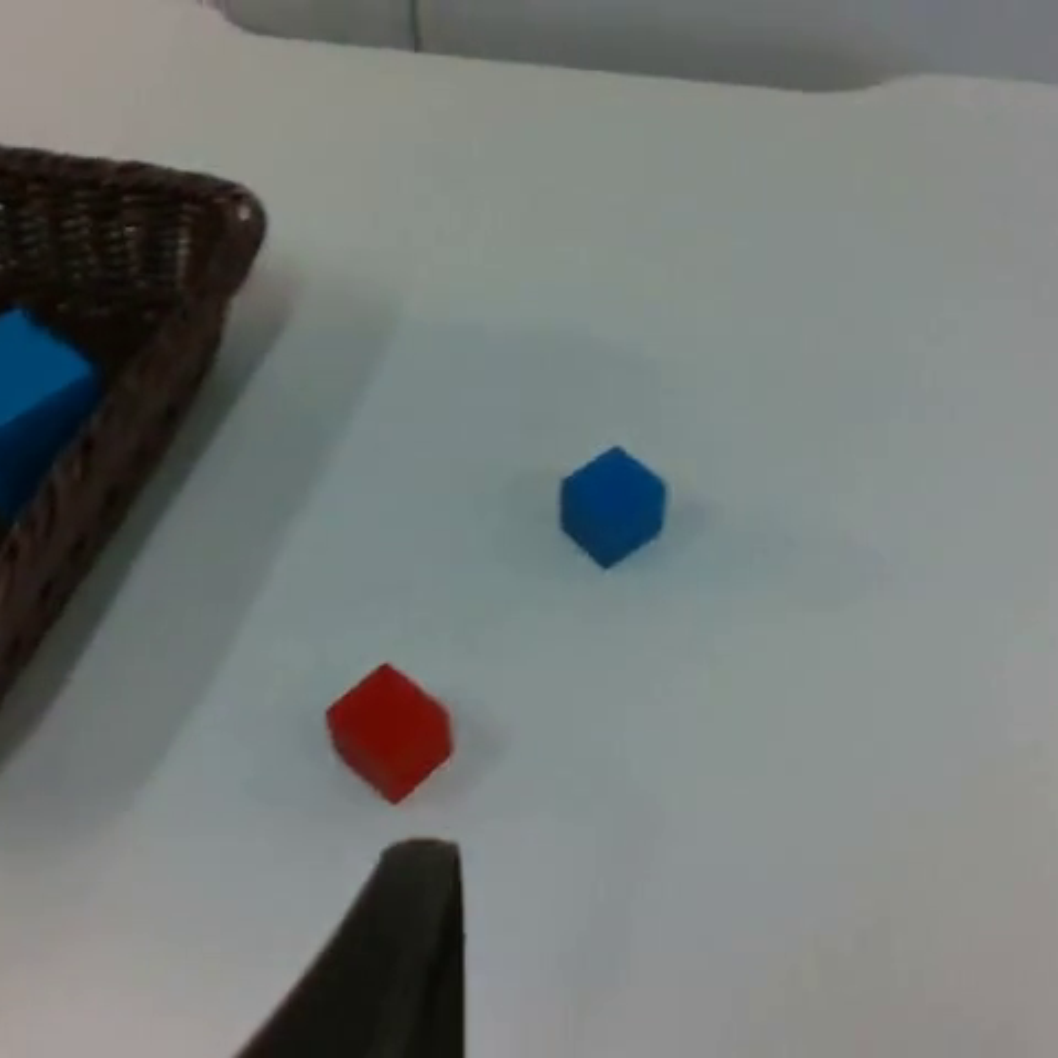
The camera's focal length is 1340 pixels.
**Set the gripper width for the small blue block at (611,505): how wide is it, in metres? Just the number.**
0.042

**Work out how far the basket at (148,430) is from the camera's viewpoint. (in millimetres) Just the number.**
519

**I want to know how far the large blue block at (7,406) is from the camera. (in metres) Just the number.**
0.491

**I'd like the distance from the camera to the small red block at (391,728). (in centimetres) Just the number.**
43.6

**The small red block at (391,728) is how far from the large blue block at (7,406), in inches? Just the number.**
7.5

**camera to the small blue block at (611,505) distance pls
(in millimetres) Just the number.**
494

